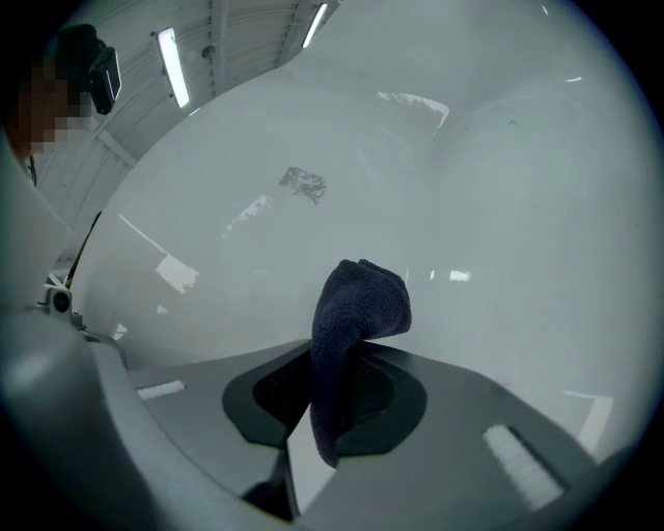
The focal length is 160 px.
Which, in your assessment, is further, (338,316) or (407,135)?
(407,135)

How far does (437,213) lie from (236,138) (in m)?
0.336

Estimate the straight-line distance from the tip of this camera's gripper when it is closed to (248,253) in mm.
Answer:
132

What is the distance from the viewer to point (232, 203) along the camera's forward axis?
16.9 cm

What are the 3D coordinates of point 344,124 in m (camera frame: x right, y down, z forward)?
(0.025, -0.259, 0.241)

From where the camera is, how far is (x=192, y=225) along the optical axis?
0.514 feet

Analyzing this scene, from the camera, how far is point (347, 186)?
217 millimetres

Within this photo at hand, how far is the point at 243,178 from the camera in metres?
0.173

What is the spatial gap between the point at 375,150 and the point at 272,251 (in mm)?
251

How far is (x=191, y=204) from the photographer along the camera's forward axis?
0.499 ft

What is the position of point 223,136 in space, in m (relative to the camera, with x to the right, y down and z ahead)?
(-0.156, -0.182, 0.163)

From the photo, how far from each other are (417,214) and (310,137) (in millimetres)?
214

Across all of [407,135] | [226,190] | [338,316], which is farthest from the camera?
[407,135]

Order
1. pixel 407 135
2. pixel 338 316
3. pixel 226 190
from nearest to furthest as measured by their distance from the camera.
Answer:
pixel 338 316, pixel 226 190, pixel 407 135

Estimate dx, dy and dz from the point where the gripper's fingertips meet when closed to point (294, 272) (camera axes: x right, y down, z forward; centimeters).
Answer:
(-3.9, -4.0, 8.1)

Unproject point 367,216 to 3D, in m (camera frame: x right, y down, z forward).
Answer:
(0.052, -0.066, 0.219)

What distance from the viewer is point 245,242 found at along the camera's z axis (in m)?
0.174

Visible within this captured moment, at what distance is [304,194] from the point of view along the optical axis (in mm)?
196

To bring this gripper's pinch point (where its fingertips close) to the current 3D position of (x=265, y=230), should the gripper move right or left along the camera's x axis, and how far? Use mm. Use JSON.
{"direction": "left", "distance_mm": 73}

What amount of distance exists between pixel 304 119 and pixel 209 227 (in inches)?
9.33

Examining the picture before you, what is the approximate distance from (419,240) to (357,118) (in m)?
0.274

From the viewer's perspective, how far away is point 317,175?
8.19 inches

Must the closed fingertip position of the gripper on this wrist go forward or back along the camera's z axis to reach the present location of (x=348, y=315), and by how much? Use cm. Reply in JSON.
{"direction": "back", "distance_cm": 2.8}

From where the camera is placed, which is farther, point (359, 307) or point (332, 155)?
point (332, 155)

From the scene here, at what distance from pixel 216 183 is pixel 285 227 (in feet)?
0.362

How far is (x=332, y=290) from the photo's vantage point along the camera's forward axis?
94 mm

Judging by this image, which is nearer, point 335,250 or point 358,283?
point 358,283
